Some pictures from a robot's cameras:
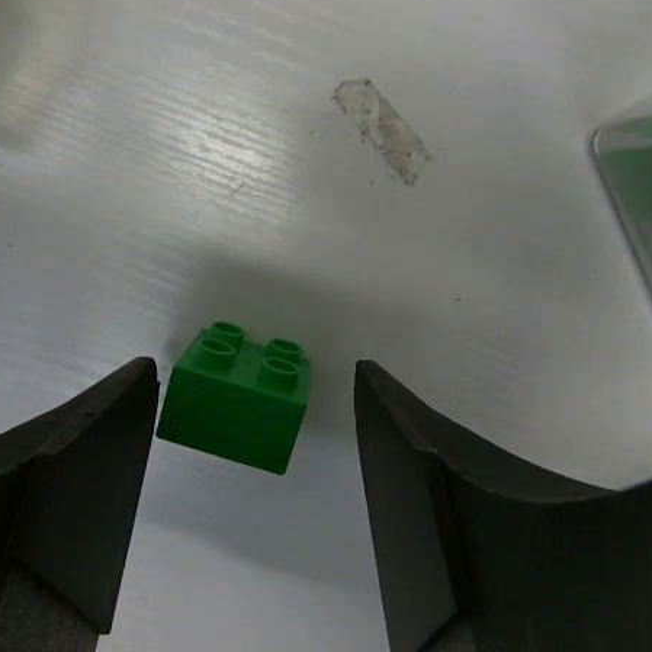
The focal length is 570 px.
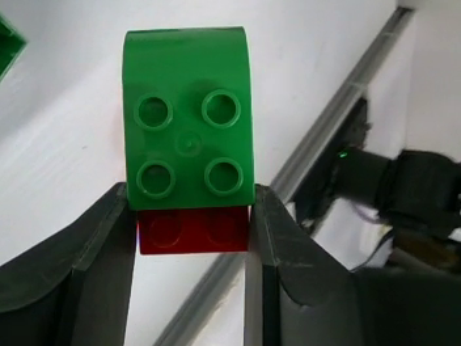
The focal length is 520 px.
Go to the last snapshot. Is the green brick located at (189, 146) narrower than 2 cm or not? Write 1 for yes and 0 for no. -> 0
